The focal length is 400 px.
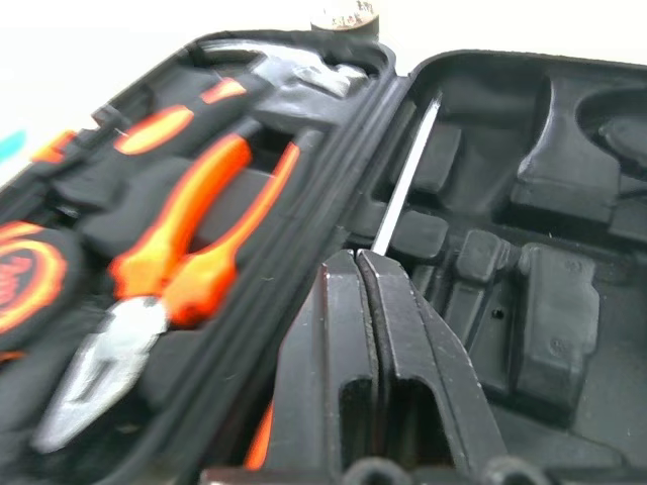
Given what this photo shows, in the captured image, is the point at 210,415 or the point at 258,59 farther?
the point at 258,59

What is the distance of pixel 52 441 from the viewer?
106 mm

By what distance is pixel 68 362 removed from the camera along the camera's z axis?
120mm

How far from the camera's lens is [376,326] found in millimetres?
66

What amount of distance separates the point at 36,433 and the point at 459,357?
0.114 m

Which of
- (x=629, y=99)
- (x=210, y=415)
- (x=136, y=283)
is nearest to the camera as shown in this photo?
(x=210, y=415)

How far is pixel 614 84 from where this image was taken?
0.569 feet

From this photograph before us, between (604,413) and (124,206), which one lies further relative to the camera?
(124,206)

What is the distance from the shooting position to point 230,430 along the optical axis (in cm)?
10.3

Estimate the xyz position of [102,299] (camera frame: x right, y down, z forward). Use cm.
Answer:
(-7.4, 1.9, 13.3)

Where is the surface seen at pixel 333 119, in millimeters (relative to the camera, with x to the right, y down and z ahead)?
(4, -54, 175)

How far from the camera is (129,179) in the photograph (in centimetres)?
16.7

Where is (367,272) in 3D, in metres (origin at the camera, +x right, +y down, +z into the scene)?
(0.009, 0.006, 0.079)

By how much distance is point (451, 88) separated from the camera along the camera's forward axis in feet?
0.632

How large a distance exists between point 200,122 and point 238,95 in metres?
0.023

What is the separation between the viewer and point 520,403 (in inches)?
4.28

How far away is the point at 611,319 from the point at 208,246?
0.442 ft

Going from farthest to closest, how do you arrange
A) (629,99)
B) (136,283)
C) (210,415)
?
1. (629,99)
2. (136,283)
3. (210,415)

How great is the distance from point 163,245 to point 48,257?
0.139 feet

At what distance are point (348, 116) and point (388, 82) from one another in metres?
0.031

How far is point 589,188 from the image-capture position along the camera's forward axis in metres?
0.142

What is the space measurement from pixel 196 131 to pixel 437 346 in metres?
0.154
